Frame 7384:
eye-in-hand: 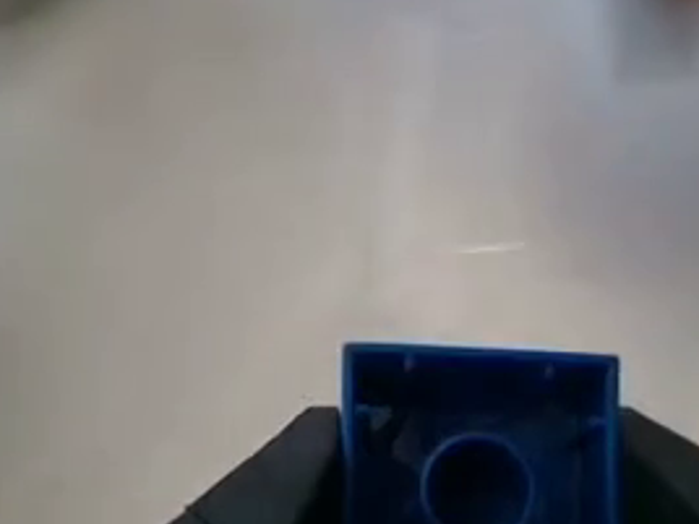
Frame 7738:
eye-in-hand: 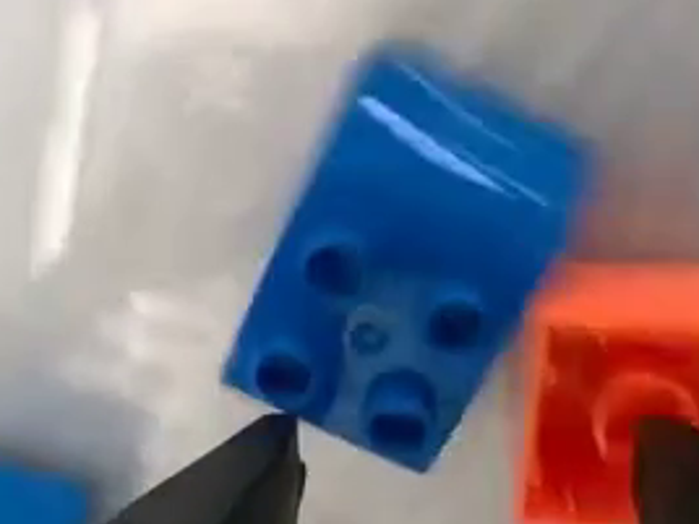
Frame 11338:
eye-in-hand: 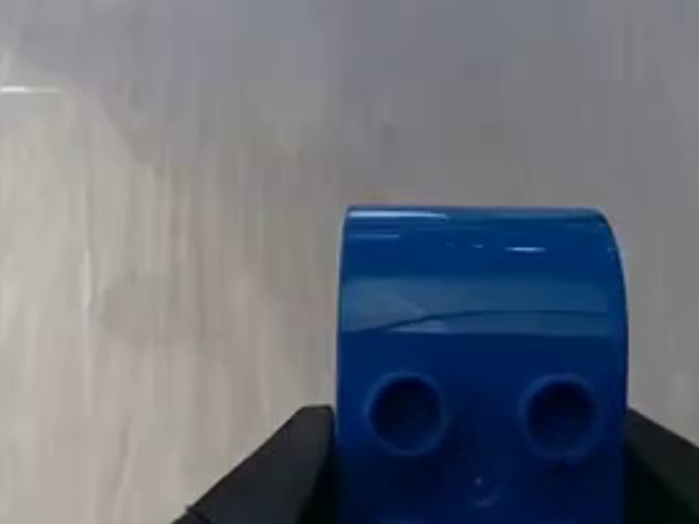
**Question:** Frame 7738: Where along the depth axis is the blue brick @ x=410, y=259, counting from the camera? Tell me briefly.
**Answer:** Depth: 10.1 centimeters.

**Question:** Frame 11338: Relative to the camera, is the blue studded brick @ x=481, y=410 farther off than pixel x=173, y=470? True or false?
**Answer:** false

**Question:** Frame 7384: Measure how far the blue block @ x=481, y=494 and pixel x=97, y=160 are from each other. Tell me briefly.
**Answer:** 34.8 centimeters

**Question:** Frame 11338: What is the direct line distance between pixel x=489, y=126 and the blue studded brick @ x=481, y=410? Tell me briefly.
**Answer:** Just about 18.3 centimeters.

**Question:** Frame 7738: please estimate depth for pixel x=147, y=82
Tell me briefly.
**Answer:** Its depth is about 11.7 centimeters.

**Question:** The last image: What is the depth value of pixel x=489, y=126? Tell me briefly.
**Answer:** Somewhere near 25.7 centimeters.

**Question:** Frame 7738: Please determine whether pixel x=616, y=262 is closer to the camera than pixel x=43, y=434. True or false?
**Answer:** true

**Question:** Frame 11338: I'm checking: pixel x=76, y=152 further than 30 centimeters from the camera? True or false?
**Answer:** false

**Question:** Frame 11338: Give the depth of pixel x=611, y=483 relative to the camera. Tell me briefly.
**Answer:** Maybe 8.6 centimeters.

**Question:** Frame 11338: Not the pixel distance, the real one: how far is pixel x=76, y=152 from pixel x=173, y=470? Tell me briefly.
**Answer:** The distance is about 9.0 centimeters.

